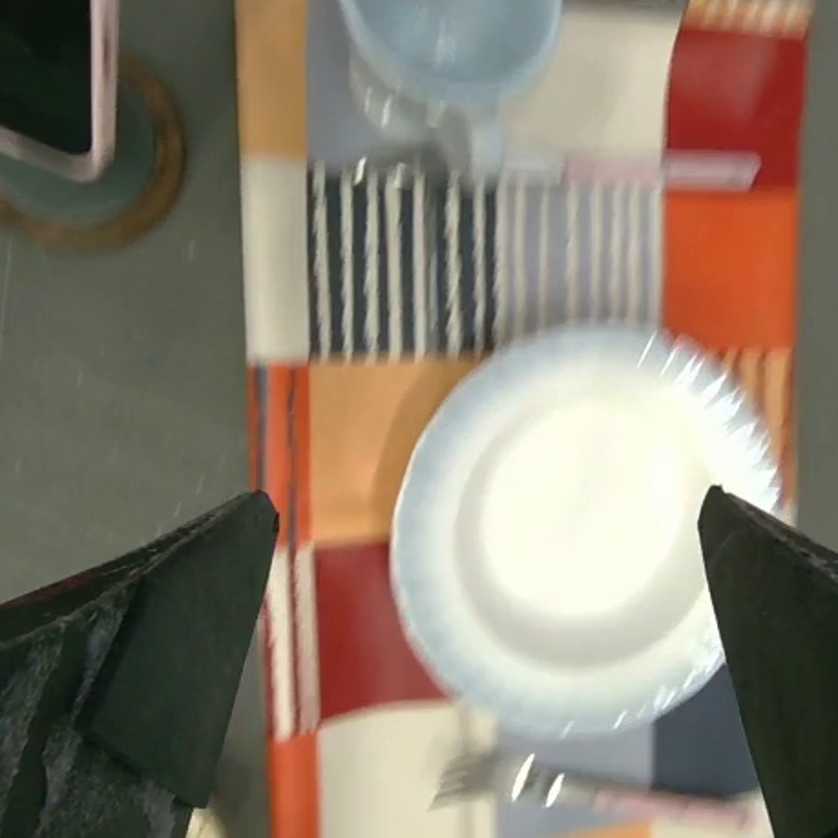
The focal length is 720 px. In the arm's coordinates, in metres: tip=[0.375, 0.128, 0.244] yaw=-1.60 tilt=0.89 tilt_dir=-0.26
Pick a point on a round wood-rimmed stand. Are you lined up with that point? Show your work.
Round wood-rimmed stand: at (57, 212)
Spot straight below the gripper: (369, 440)
Gap right in the picture ≈ -0.138 m
Gap up in the picture ≈ 0.101 m
Picture right, in the arm's axes = (cos(yaw), sin(yaw)) = (cos(-1.60), sin(-1.60)) = (-0.029, -1.000)
Picture up, in the arm's axes = (-sin(yaw), cos(yaw)) = (1.000, -0.029)
Move = gap right × picture right + gap up × picture up = -0.138 × (-0.029, -1.000) + 0.101 × (1.000, -0.029) = (0.105, 0.135) m
Goal = tip + move = (0.375, 0.128) + (0.105, 0.135) = (0.480, 0.263) m
Length of the move = √(0.105² + 0.135²) = 0.171 m
Lined up (within 0.02 m)? 0.171 ≥ 0.02, so no
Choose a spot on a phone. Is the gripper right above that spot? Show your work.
Phone: at (20, 62)
Spot straight below the gripper: (369, 440)
Gap right in the picture ≈ -0.122 m
Gap up in the picture ≈ 0.125 m
Picture right, in the arm's axes = (cos(yaw), sin(yaw)) = (cos(-1.60), sin(-1.60)) = (-0.029, -1.000)
Picture up, in the arm's axes = (-sin(yaw), cos(yaw)) = (1.000, -0.029)
Move = gap right × picture right + gap up × picture up = -0.122 × (-0.029, -1.000) + 0.125 × (1.000, -0.029) = (0.129, 0.118) m
Goal = tip + move = (0.375, 0.128) + (0.129, 0.118) = (0.504, 0.246) m
Length of the move = √(0.129² + 0.118²) = 0.175 m
Lined up (within 0.02 m)? 0.175 ≥ 0.02, so no
